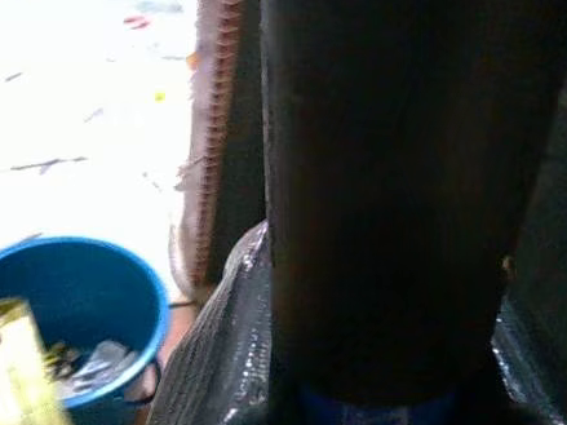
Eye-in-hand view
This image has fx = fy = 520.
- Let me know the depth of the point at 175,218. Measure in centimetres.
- around 120.0 centimetres
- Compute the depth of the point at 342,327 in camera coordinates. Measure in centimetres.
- around 5.6 centimetres
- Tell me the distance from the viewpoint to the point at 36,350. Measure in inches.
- around 23.3 inches
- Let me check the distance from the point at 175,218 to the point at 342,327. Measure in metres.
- around 1.172 metres
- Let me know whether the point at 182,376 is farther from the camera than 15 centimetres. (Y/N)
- N
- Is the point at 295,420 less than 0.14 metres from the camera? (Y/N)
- Y
